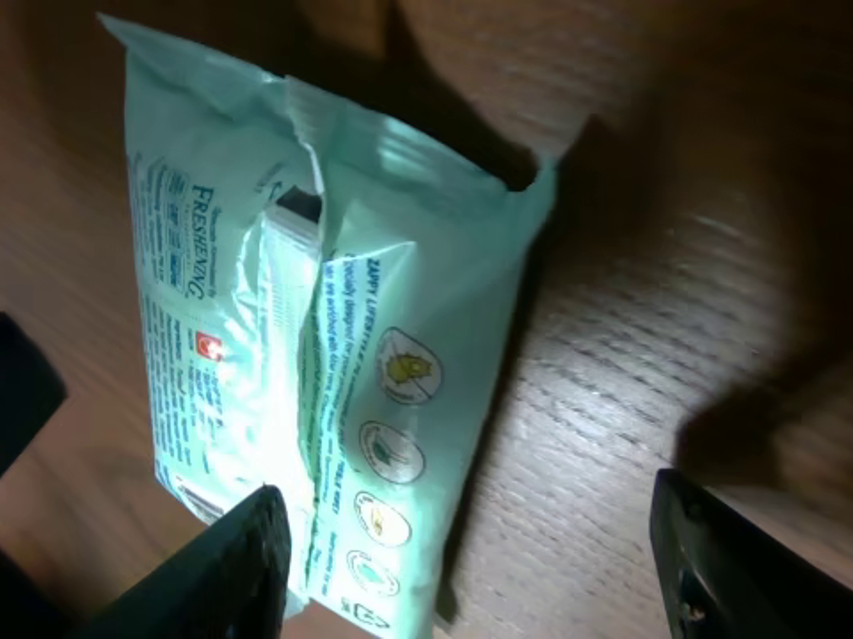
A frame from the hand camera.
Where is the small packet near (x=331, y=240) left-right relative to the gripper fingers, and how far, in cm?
It's 1.6 cm to the left.
